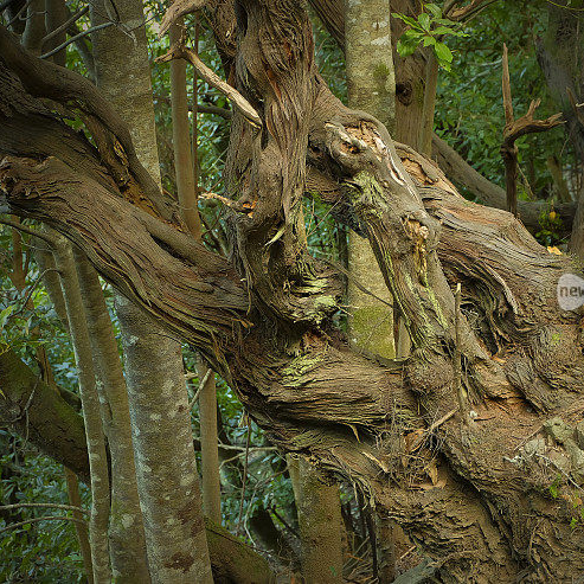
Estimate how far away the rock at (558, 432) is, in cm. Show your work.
Edges: (546, 420), (573, 441)
Physical size ≈ 13.3 cm
Apparent size = √((573 − 546)² + (441 − 420)²) = 34 px
Focal length ≈ 710 px
Distance = focal length × physical size / apparent size = 710 × 13.3 / 34 = 277.7 cm
